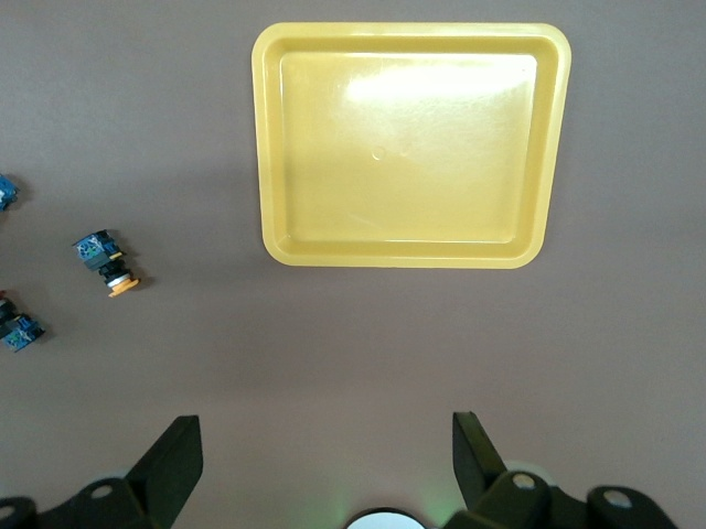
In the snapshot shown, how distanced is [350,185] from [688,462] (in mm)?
639

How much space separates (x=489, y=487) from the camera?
110 mm

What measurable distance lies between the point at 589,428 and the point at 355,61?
1.926 feet

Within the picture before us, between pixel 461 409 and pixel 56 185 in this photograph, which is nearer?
pixel 56 185

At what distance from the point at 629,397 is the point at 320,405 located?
434mm

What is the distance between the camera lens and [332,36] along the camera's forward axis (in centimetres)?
43.7

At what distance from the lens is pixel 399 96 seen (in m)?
0.475

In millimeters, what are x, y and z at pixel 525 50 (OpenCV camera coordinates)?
(180, -229, 449)

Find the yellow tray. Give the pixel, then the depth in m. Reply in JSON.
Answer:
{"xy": [403, 257], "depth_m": 0.510}

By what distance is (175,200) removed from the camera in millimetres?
523

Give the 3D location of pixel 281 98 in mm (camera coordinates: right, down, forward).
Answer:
(-83, -189, 479)

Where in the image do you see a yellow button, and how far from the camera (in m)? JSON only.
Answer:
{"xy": [105, 266], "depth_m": 0.524}

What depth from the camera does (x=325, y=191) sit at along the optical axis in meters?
0.513

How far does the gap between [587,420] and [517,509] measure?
0.615 meters

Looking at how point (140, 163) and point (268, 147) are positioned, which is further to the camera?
point (140, 163)

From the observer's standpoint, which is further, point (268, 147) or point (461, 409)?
point (461, 409)

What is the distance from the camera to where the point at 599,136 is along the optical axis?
1.576ft

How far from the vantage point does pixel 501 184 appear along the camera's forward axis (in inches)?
19.83

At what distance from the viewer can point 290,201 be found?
0.518 meters
